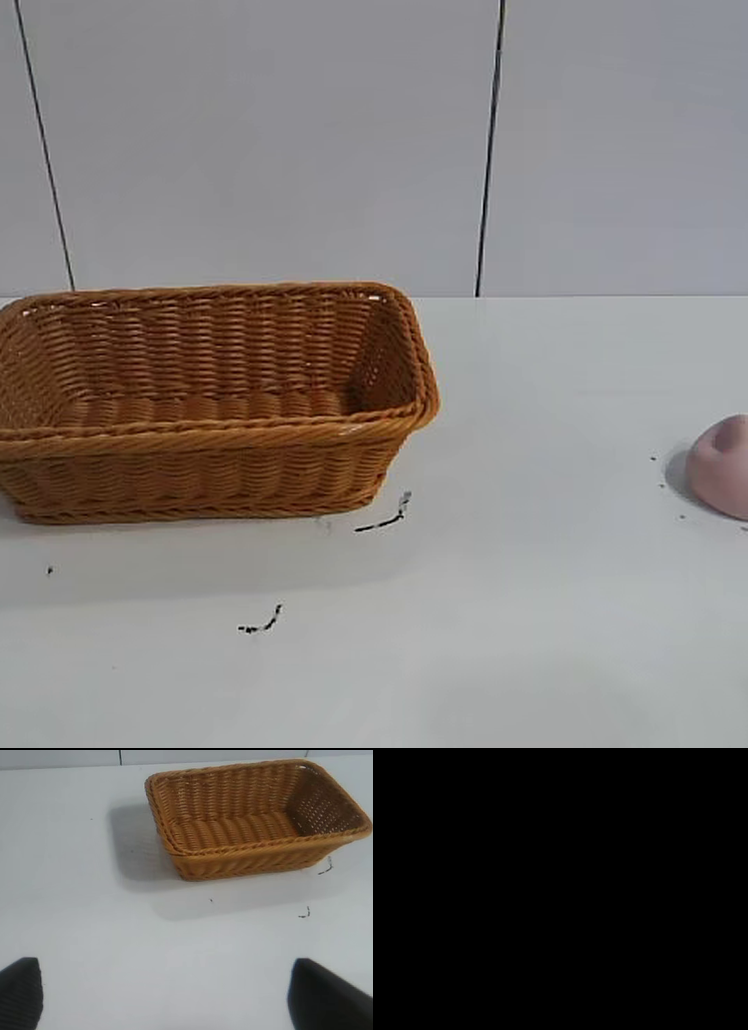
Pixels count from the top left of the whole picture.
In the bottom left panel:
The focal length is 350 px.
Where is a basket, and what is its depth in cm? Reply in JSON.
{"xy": [256, 818], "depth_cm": 54.0}
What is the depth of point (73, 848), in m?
0.492
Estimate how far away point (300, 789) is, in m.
0.525
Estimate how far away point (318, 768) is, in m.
0.500
